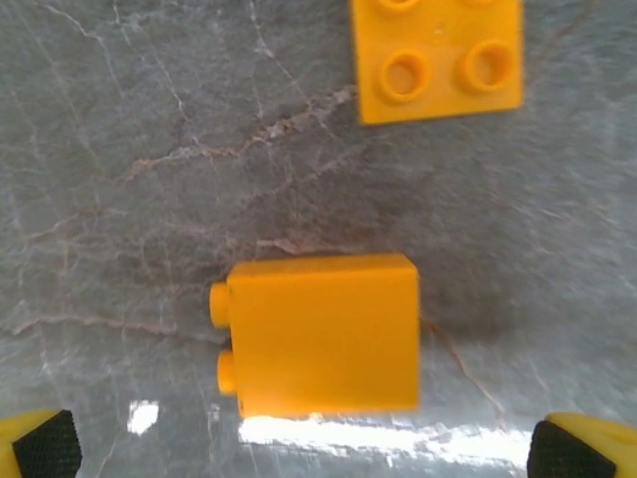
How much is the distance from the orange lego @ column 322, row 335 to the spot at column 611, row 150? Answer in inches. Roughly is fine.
3
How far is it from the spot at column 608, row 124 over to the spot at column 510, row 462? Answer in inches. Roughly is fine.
3
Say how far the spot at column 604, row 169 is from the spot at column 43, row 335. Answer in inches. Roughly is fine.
5
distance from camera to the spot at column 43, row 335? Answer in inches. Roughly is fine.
4
